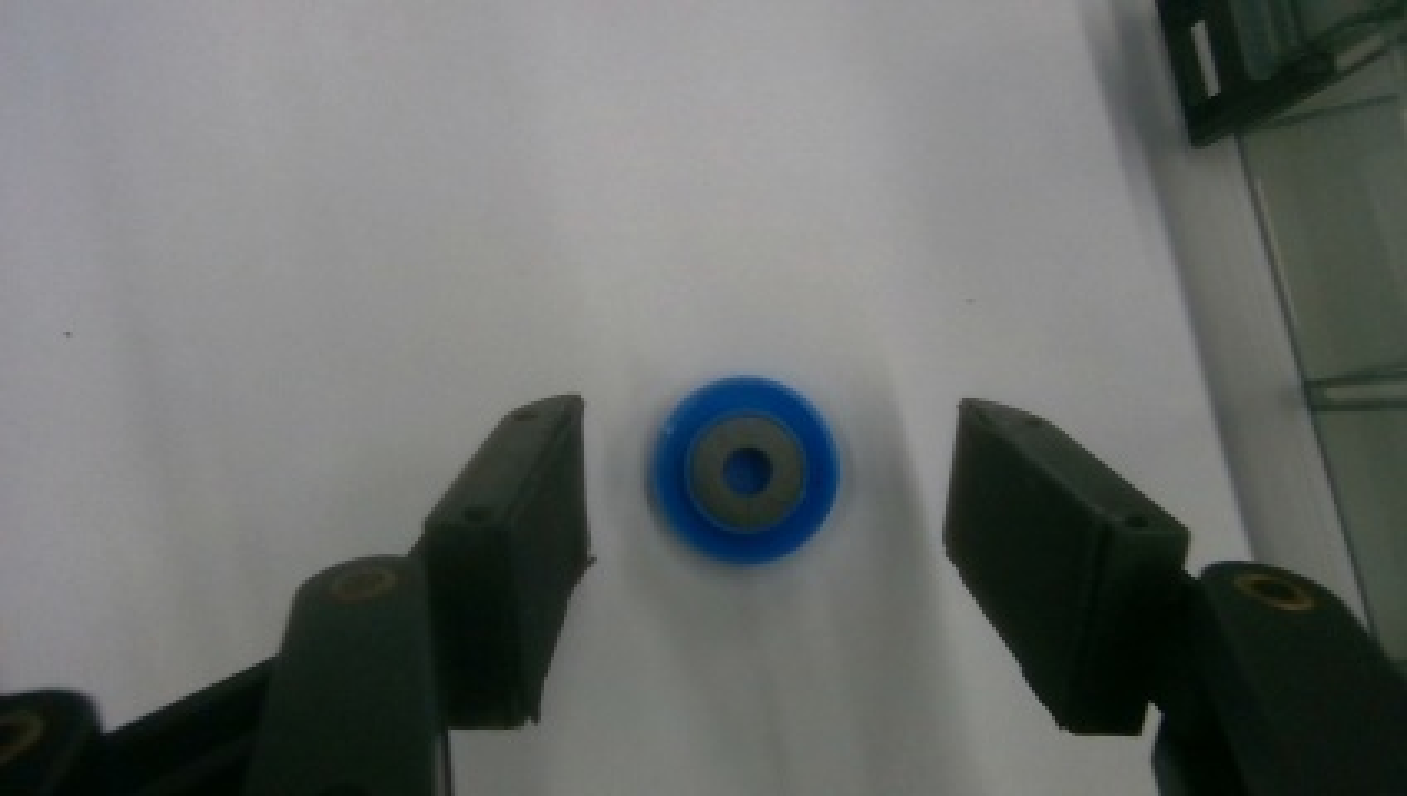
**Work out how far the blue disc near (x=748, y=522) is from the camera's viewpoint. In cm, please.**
11.2

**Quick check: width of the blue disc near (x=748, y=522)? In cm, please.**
2.9

